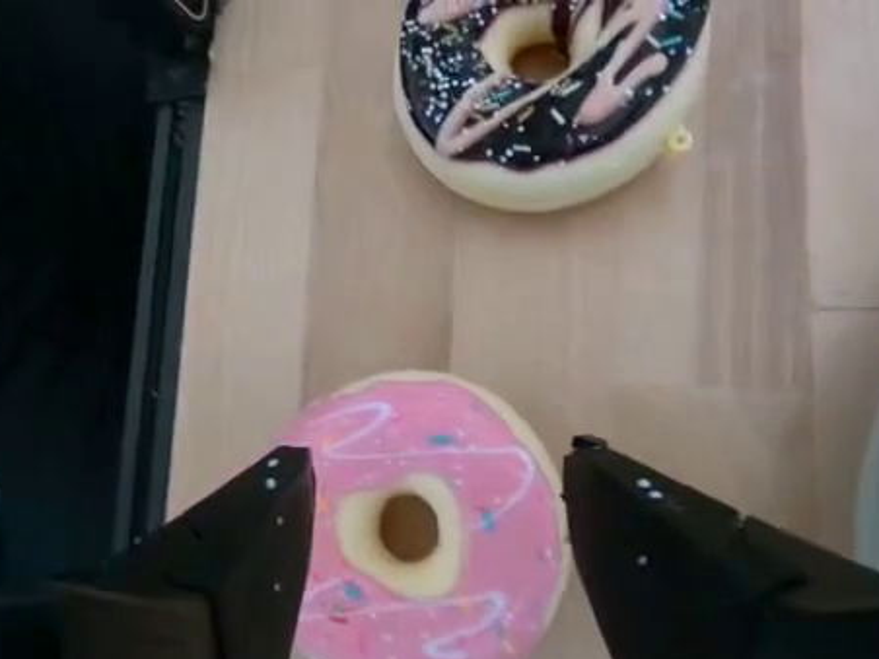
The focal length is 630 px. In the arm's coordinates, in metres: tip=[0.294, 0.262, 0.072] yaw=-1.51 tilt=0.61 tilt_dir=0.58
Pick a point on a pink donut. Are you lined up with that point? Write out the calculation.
Pink donut: pixel (424, 535)
Going straight down, the gripper lands at: (482, 457)
Gap right in the image ≈ -0.018 m
Gap up in the image ≈ -0.021 m
Image right, in the arm's axes = (cos(yaw), sin(yaw)) = (cos(-1.51), sin(-1.51)) = (0.061, -0.998)
Image up, in the arm's axes = (-sin(yaw), cos(yaw)) = (0.998, 0.061)
Move = gap right × image right + gap up × image up = -0.018 × (0.061, -0.998) + (-0.021) × (0.998, 0.061) = (-0.022, 0.017) m
Target = tip + move = (0.294, 0.262) + (-0.022, 0.017) = (0.272, 0.279) m
Distance to move = √((-0.022)² + 0.017²) = 0.028 m
Lined up (within 0.02 m)? 0.028 ≥ 0.02, so no
